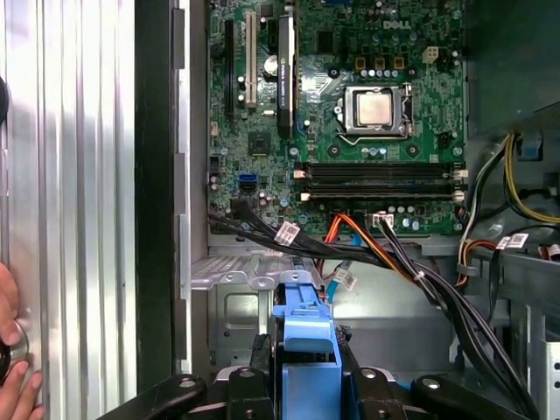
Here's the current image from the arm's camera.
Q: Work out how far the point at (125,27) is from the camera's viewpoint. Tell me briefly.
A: The depth is 349 mm.
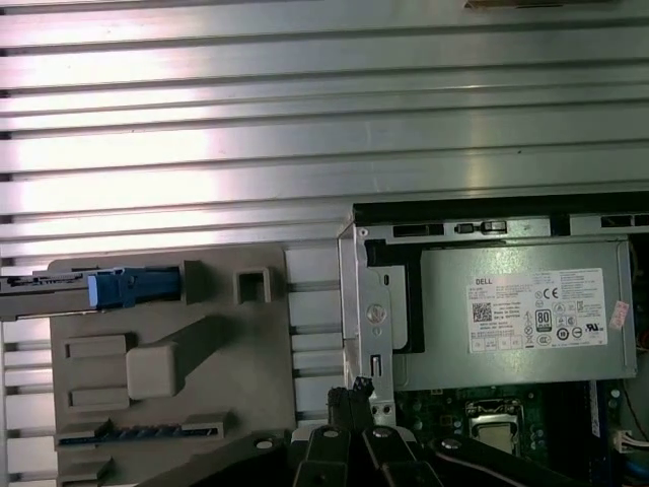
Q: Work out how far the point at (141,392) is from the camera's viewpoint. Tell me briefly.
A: The depth is 227 mm.
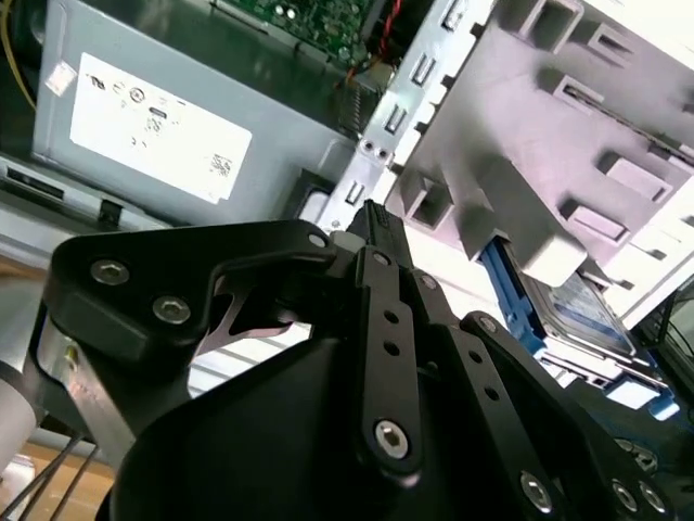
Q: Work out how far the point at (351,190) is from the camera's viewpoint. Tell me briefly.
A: The depth is 197 mm.
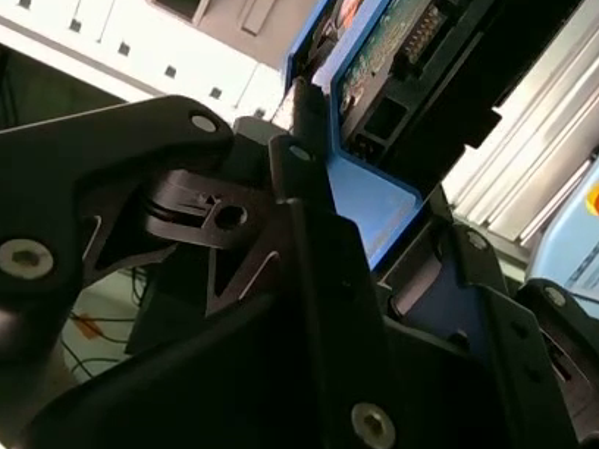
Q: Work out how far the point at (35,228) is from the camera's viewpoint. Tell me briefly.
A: The depth is 73 mm.
